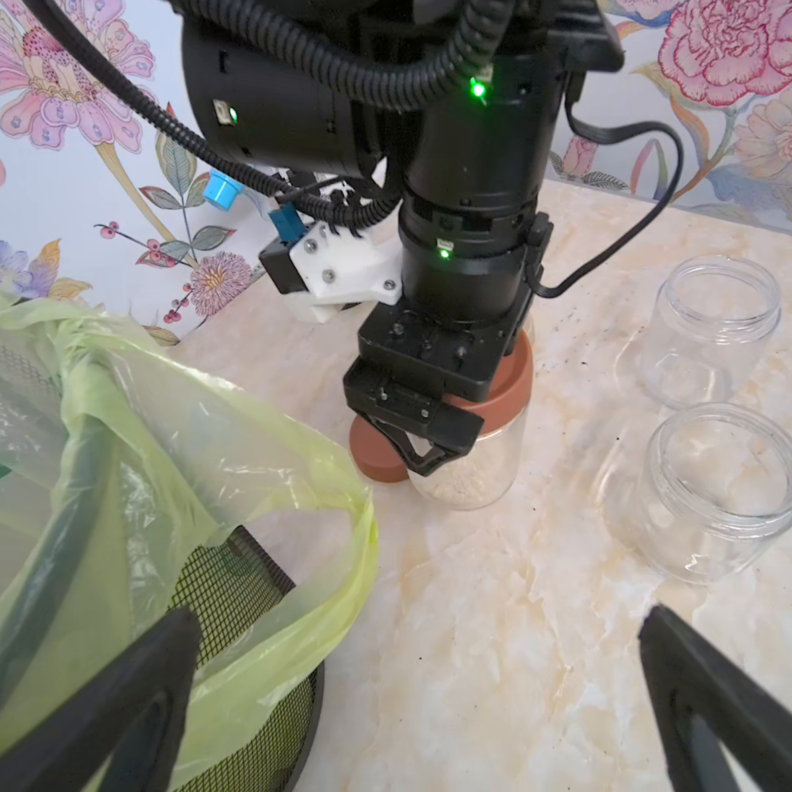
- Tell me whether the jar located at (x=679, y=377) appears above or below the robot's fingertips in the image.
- Above
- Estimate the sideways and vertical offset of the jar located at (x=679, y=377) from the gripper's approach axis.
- Right by 24.2 cm; down by 10.0 cm
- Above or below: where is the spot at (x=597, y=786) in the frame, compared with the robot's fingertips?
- Below
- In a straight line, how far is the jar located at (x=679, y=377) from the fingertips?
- Approx. 40.9 cm
